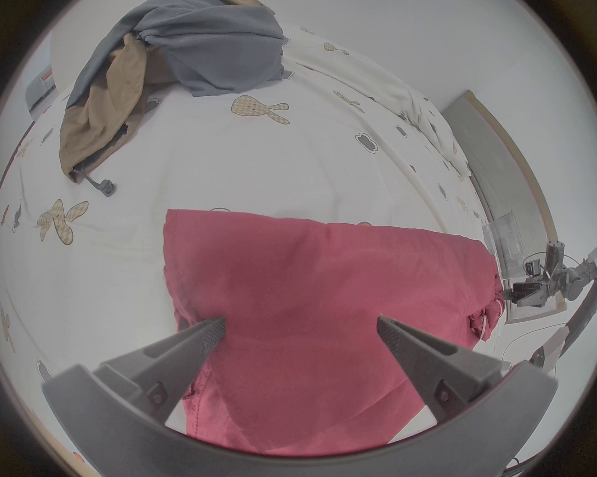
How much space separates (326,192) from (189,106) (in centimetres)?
20.2

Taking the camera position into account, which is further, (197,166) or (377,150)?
(377,150)

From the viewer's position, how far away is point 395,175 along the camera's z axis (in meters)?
0.23

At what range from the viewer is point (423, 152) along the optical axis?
1.169 feet

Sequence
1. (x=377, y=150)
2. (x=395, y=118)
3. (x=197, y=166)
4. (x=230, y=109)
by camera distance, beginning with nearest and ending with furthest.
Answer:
(x=197, y=166) → (x=230, y=109) → (x=377, y=150) → (x=395, y=118)

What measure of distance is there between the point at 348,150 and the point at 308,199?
12.0 cm

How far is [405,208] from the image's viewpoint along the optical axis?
208 mm

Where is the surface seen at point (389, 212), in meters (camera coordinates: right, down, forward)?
(0.116, -0.035, 0.188)

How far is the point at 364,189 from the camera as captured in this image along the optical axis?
0.606 ft

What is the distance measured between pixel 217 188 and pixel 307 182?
3.35 inches

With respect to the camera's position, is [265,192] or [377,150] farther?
[377,150]

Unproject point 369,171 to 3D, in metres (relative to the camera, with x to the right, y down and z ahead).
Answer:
(0.099, -0.095, 0.204)

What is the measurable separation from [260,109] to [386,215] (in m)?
0.21

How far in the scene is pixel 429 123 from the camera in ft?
1.31

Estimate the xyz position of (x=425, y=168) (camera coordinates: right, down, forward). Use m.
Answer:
(0.309, -0.175, 0.312)

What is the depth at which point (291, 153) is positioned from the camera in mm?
163

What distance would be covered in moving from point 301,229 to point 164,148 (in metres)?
0.15

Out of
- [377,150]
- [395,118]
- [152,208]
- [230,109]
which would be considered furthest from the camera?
[395,118]

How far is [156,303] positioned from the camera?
0.08 metres

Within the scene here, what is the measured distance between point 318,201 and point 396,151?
260mm

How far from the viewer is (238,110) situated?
0.530ft

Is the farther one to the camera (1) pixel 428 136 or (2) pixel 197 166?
(1) pixel 428 136

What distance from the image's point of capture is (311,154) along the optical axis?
0.567ft
